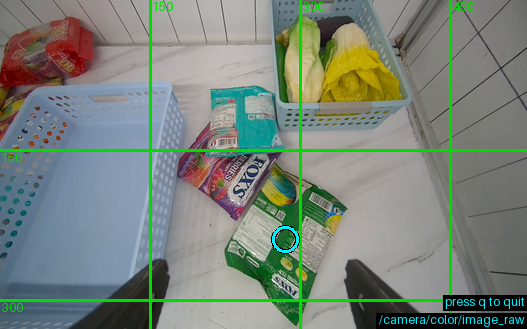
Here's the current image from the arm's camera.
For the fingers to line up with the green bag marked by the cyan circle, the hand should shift 4.2 cm right.
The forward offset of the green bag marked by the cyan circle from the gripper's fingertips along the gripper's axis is 13.7 cm.
